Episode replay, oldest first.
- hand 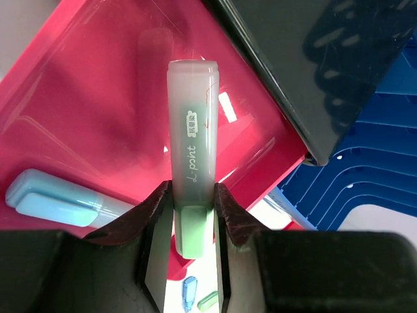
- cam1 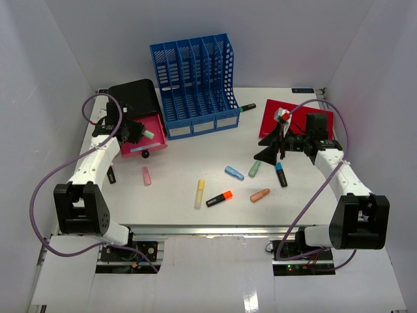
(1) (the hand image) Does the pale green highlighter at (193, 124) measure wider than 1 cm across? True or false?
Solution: True
